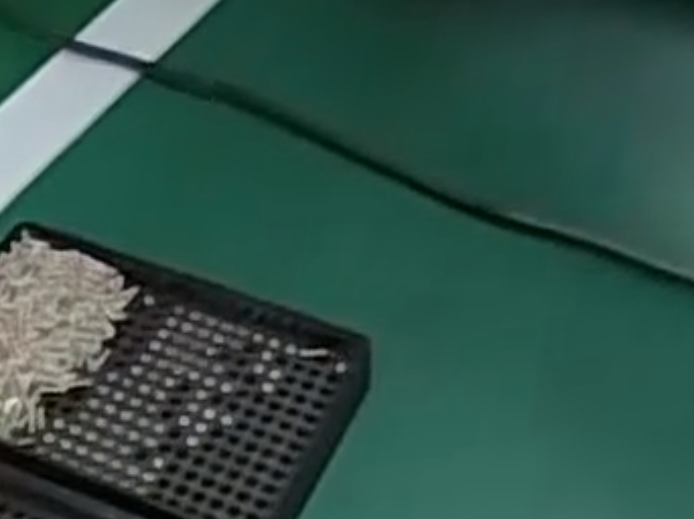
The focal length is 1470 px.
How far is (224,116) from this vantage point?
0.576 meters

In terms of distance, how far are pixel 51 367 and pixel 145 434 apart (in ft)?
0.134

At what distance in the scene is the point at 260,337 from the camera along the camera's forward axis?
49.2 centimetres

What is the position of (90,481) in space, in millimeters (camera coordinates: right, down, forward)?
(-78, 67, 441)

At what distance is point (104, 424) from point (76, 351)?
31mm

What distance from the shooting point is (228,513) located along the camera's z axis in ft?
1.451

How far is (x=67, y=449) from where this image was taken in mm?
457

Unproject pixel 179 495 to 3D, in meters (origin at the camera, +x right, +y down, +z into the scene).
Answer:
(-0.051, 0.072, 0.446)

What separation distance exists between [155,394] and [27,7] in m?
0.398

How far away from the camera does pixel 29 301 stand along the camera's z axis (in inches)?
19.42

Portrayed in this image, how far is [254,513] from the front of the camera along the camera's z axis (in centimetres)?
44.3

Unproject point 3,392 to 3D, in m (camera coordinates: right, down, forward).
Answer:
(-0.111, 0.043, 0.469)

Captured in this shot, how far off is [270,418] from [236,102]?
163mm

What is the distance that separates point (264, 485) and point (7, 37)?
0.960 ft

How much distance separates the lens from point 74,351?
483 millimetres

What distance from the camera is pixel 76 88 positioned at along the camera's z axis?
0.603m

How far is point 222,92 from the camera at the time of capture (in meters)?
0.588
